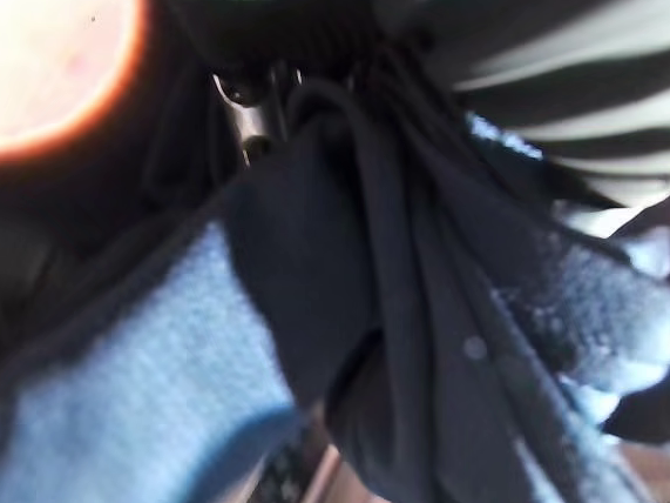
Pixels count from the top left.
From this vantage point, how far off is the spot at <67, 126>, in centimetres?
12.2

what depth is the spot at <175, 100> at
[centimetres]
11.7

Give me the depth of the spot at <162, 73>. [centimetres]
11.7

